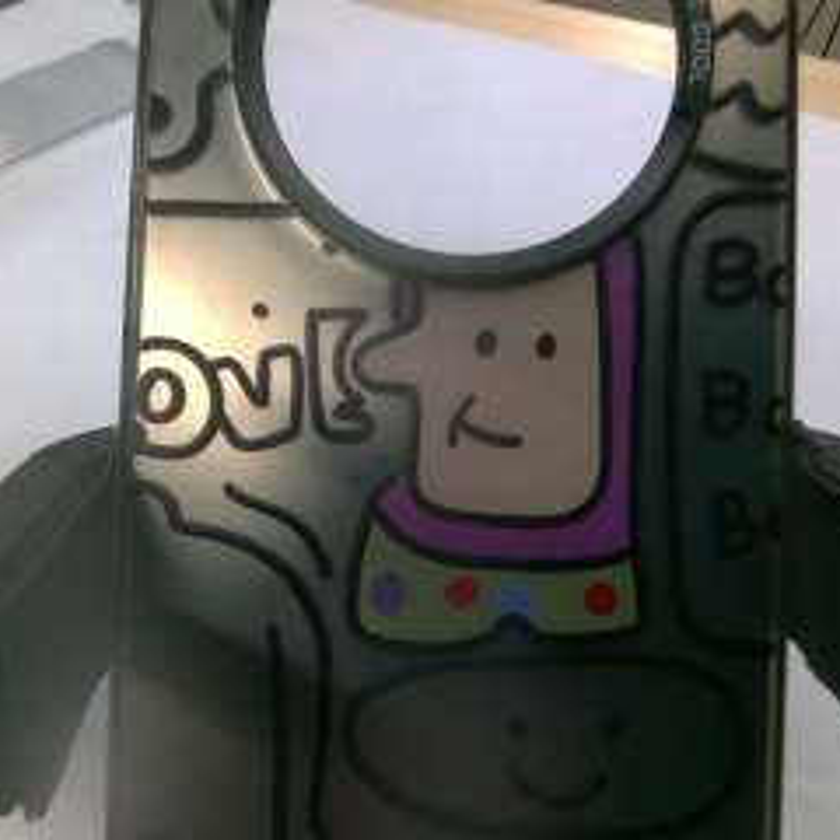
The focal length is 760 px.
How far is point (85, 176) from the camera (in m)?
0.336
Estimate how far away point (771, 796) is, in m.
0.075
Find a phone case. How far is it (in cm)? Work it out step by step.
Position in the image: (453, 421)
Opposite edges: (124, 420), (785, 420)
Apparent span = 785 − 124 = 661 px
Real span ≈ 6.6 cm
Depth = focal length × real span ÷ apparent span = 760 × 6.6 ÷ 661 = 7.6 cm
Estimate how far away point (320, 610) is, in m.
0.076
